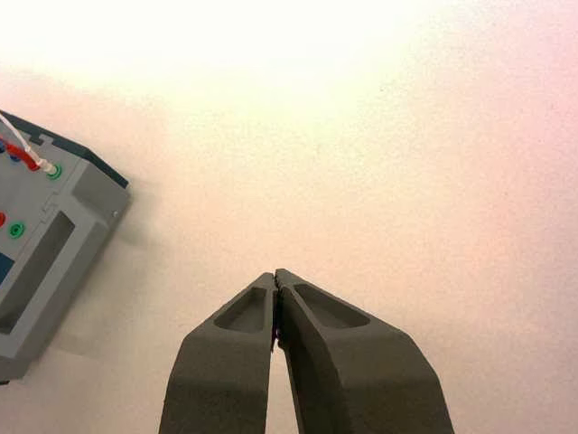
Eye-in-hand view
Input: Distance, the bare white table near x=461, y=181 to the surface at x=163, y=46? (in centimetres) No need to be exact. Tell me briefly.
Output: Approximately 37 centimetres.
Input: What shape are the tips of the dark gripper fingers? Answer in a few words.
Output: Tapered to a point
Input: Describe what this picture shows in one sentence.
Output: A dark two-fingered gripper points over a pale, mostly empty surface, with part of a device with coloured sockets and plugged-in leads at the left edge.
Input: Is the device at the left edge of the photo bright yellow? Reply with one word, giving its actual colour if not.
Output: Grey
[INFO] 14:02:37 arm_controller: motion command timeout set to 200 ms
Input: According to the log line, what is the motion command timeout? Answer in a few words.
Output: 200 ms
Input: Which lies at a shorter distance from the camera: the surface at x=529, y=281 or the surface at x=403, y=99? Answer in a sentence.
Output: The surface at x=529, y=281 is closest.
